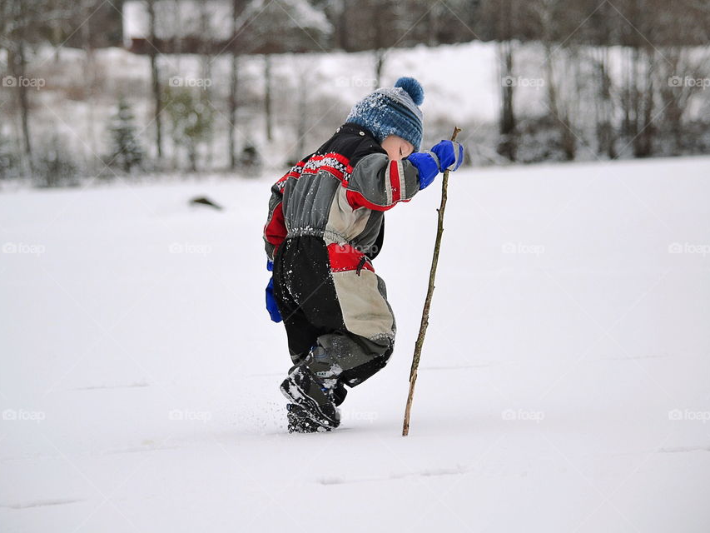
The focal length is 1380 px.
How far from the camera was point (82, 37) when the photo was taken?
122 feet

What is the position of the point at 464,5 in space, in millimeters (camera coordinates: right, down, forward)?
(3491, -8292, 44039)

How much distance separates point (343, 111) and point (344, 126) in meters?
31.2

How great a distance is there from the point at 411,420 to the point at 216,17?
107 ft

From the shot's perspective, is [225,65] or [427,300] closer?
[427,300]

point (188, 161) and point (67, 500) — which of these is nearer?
point (67, 500)

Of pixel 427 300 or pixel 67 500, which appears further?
pixel 427 300

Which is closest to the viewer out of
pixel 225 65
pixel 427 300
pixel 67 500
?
pixel 67 500

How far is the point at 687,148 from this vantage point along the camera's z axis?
107 feet

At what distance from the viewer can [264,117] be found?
125 feet

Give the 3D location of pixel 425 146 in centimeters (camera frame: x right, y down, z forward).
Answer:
(152, -256, 2974)

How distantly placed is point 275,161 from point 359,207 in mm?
30497

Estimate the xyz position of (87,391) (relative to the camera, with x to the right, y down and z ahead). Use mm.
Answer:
(-1256, 585, 6495)

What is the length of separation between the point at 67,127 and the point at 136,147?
1.94 meters

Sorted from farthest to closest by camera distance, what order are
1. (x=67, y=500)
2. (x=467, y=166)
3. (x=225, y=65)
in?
(x=225, y=65)
(x=467, y=166)
(x=67, y=500)

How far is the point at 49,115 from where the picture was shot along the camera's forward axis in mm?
34110

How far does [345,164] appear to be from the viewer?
15.4ft

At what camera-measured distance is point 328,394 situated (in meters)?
4.94

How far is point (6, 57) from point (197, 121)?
4.85m

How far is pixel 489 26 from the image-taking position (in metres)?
40.4

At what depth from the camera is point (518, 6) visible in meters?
37.1

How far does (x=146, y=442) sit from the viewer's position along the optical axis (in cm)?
466

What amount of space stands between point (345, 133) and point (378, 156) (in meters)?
0.42
